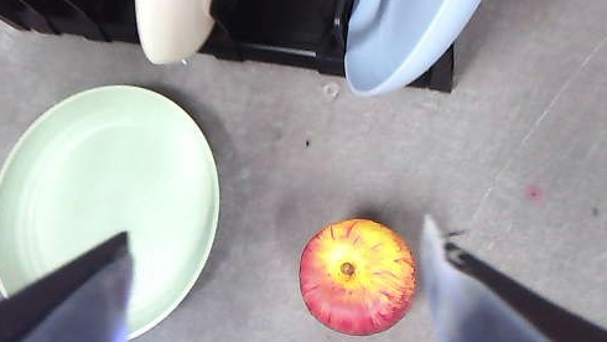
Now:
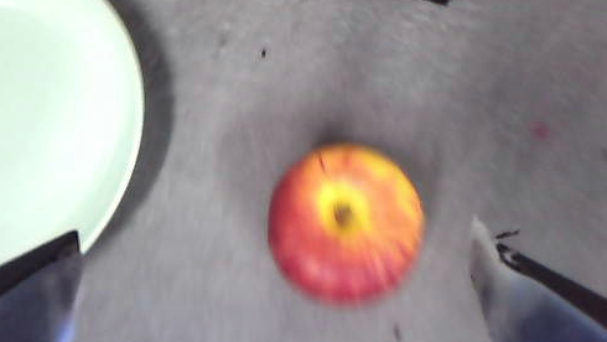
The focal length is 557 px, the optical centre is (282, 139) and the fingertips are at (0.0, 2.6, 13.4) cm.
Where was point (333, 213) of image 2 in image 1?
[339, 268]
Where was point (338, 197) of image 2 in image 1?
[343, 256]
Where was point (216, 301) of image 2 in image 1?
[278, 331]
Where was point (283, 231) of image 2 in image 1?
[305, 281]
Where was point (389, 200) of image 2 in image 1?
[380, 257]
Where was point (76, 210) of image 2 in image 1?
[180, 263]
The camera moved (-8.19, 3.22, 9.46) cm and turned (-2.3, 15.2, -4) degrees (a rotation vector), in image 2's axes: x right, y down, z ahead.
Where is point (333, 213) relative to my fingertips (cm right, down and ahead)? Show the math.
In image 1: (339, 268)
Lens distortion: small
With the camera's turn undone = (339, 268) rotated by (2.3, -15.2, 4) degrees = (182, 244)
Parallax in x = 182 - 333 = -151 px
Pixels from centre = 182 - 282 = -100 px
Depth = (focal length × move right - pixels from centre × move ahead) / parallax = (557 × (-8.19) - (-100) × 9.46) / (-151) = (-4561.83 - (-946)) / (-151) = -3615.83 / (-151) = 23.9 cm
Right of the camera = (x - centre x) × depth / focal length = (333 - 282) × 23.9 / 557 = 2.2 cm
Down from the camera = (y - centre y) × depth / focal length = (213 - 139) × 23.9 / 557 = 3.2 cm
Offset = (right, down, depth) - fingertips = (2.2, 3.2, 23.9) - (0.0, 2.6, 13.4) = (2.2, 0.6, 10.5) cm
Between the fingers? no
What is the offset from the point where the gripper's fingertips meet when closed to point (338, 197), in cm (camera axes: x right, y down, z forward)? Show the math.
In image 1: (343, 256)
Lens distortion: small
With the camera's turn undone = (343, 256) rotated by (2.3, -15.2, 4) degrees = (187, 232)
Parallax in x = 187 - 338 = -151 px
Pixels from centre = 187 - 282 = -95 px
Depth = (focal length × move right - pixels from centre × move ahead) / parallax = (557 × (-8.19) - (-95) × 9.46) / (-151) = (-4561.83 - (-898.7)) / (-151) = -3663.13 / (-151) = 24.3 cm
Right of the camera = (x - centre x) × depth / focal length = (338 - 282) × 24.3 / 557 = 2.4 cm
Down from the camera = (y - centre y) × depth / focal length = (197 - 139) × 24.3 / 557 = 2.5 cm
Offset = (right, down, depth) - fingertips = (2.4, 2.5, 24.3) - (0.0, 2.6, 13.4) = (2.4, -0.1, 10.9) cm
Between the fingers? no
